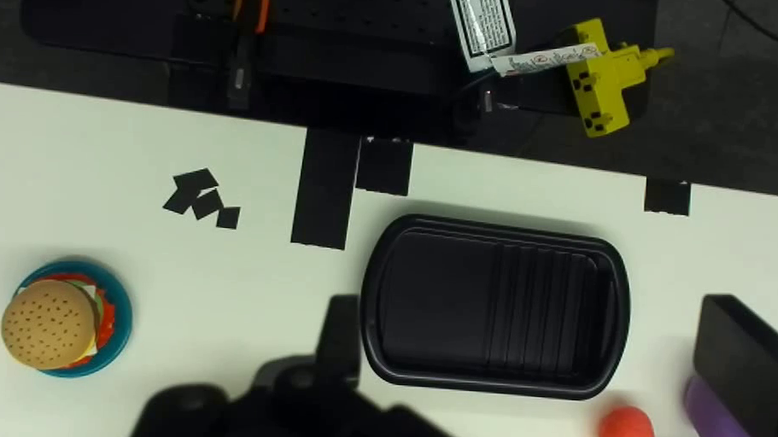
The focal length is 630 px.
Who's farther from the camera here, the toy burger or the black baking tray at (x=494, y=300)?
The black baking tray is deeper.
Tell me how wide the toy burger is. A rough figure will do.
10 cm
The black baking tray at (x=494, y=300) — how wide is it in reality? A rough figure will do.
roughly 15 cm
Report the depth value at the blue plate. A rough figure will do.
I'd estimate 54 cm.
